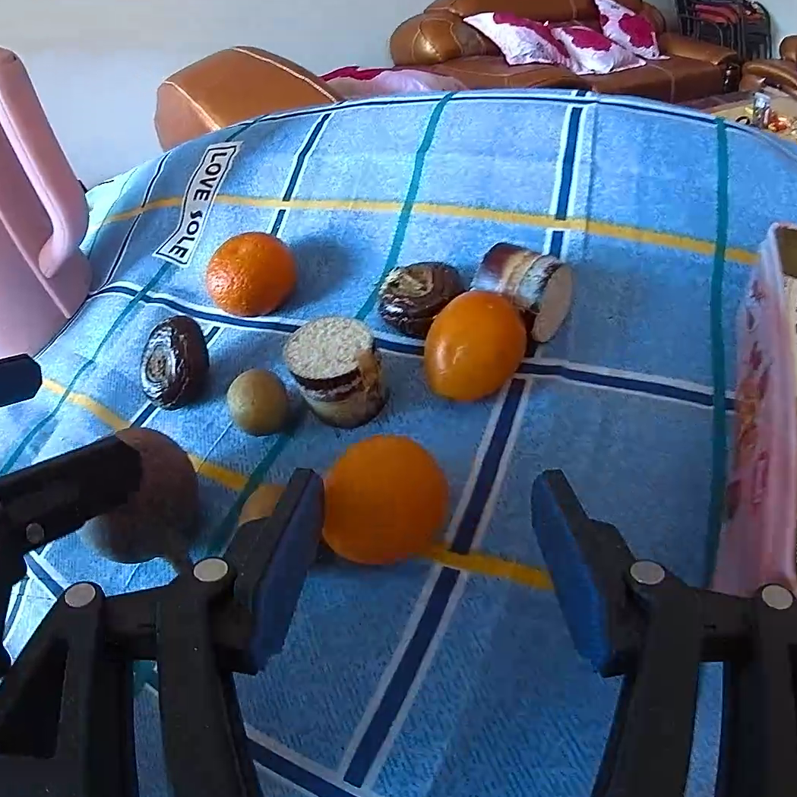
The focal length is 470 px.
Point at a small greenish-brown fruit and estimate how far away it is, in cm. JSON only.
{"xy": [259, 400], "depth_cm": 16.3}
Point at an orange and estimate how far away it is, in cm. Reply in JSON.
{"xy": [386, 498], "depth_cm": 11.9}
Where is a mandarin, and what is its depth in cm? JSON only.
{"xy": [251, 274], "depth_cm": 20.7}
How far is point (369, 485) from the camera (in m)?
0.120
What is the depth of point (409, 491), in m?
0.121
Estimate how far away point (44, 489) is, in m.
0.077
